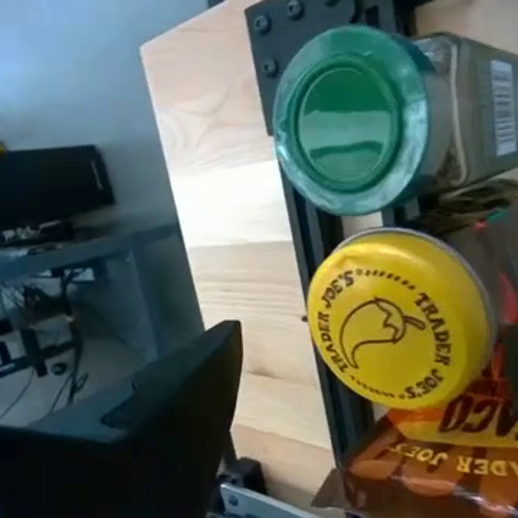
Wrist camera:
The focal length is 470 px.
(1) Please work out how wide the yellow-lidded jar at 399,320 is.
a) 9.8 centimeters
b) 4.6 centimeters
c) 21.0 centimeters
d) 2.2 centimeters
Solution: b
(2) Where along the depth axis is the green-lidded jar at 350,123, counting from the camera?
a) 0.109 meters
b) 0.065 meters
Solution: a
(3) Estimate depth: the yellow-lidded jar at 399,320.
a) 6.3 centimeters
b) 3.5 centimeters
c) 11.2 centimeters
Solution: c
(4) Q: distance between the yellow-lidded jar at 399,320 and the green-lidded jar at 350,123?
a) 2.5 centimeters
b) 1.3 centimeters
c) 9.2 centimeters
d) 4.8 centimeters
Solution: d
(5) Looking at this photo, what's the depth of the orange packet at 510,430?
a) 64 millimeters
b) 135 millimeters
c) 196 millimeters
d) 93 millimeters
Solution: b
